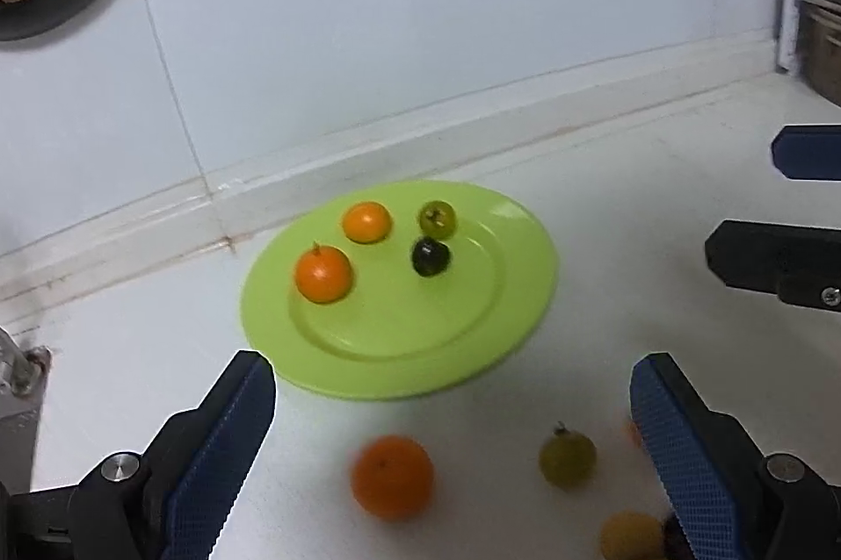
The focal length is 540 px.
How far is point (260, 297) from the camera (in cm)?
35.8
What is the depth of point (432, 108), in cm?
48.5
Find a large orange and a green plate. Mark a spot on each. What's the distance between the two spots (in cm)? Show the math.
Large orange: at (393, 477), depth ≈ 22.3 cm
Green plate: at (407, 334), depth ≈ 33.4 cm
Offset in the image plane ≈ 4.4 cm
Depth offset = 33.4 - 22.3 = 11.1 cm
Straight-line distance = √(offset in the image plane² + depth offset²) = √(4.4² + 11.1²) = 11.9 cm
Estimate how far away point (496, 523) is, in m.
0.228
